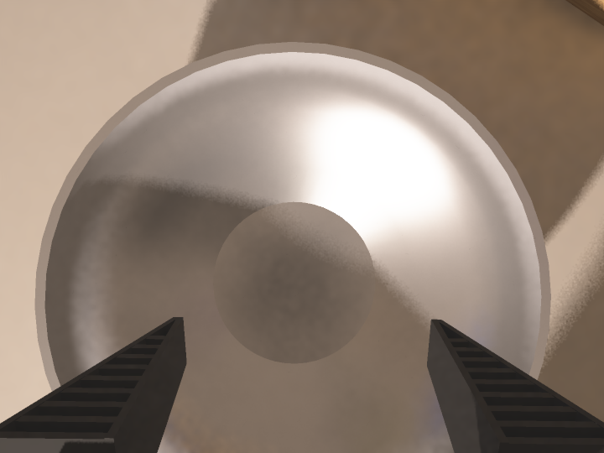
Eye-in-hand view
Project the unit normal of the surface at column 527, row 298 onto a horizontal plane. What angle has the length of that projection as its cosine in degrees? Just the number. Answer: 15
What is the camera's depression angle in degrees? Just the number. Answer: 88
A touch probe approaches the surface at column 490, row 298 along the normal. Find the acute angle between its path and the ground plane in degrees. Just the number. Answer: 42
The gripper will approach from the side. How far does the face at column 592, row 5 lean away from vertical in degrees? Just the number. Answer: 0
